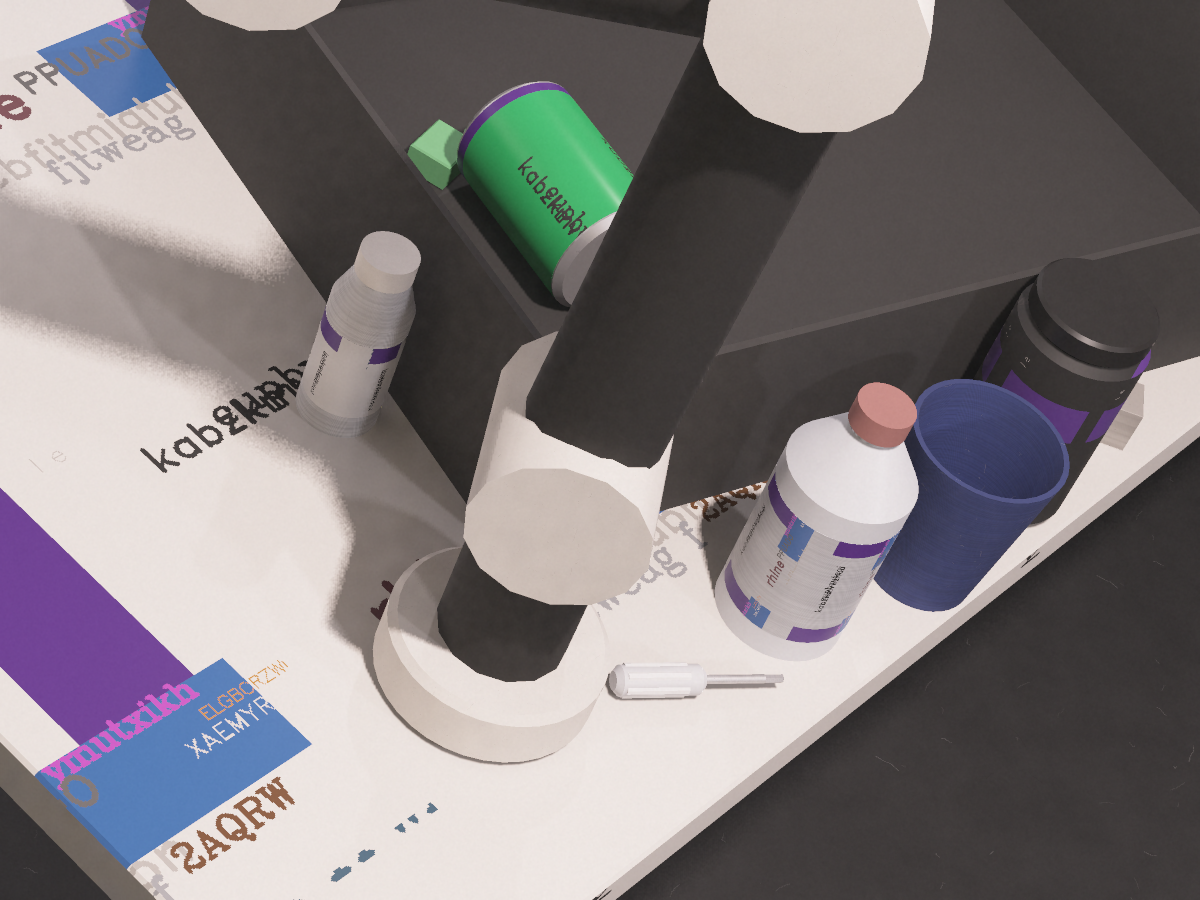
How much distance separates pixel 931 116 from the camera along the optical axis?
181.9cm

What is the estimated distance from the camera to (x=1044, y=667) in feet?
9.166

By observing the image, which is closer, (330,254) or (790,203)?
(790,203)

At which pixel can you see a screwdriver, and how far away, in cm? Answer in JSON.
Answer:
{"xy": [673, 679], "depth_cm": 141.3}

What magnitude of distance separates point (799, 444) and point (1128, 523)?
1628 mm

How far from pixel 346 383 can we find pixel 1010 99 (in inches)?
23.34

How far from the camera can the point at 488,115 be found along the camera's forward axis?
158.7cm

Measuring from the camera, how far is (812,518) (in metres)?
1.400

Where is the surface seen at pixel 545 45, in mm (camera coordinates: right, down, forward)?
(-32, -241, 1748)

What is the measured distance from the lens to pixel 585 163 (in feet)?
5.129

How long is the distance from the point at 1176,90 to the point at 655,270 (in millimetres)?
751

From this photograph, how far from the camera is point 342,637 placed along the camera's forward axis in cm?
138.8

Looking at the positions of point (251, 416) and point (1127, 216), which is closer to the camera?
point (251, 416)

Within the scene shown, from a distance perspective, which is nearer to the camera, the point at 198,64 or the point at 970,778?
the point at 198,64

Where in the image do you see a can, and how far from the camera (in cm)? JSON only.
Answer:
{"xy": [545, 180], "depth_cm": 156.1}

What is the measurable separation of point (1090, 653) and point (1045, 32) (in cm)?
104.6

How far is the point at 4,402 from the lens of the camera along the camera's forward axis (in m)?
1.424

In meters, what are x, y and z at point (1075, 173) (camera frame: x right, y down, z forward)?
(0.296, -0.172, 1.824)

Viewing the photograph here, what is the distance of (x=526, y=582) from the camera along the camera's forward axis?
128.6 cm
